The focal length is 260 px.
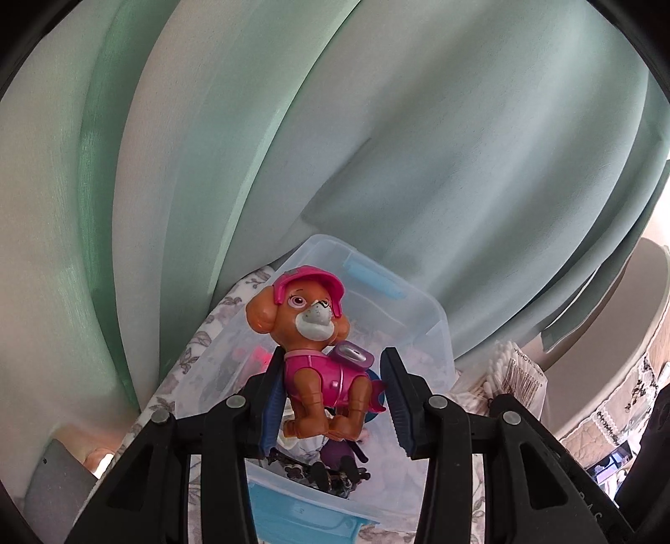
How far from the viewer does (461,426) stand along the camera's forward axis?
0.063 m

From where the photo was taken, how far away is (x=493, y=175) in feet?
0.857

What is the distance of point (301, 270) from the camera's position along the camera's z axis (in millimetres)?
111

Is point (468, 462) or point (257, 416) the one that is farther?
point (257, 416)

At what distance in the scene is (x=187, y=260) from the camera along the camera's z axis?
1.021 ft

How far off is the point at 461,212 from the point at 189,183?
1.088 ft

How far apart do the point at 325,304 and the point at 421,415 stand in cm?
5.6

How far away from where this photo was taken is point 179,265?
30.5 cm

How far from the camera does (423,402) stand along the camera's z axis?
3.09 inches

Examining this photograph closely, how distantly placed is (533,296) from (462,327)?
13.8 centimetres

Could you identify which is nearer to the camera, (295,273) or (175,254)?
(295,273)

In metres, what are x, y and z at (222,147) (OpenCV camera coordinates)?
(-0.120, -0.152, 0.231)

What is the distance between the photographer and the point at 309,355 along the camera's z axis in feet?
0.322

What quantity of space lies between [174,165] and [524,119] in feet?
1.289

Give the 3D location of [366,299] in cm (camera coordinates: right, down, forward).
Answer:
(4.5, 1.7, 35.5)

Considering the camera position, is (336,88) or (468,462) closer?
(468,462)

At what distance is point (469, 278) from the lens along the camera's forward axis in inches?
14.76

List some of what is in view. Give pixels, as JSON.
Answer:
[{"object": "clear plastic container", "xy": [423, 317]}]
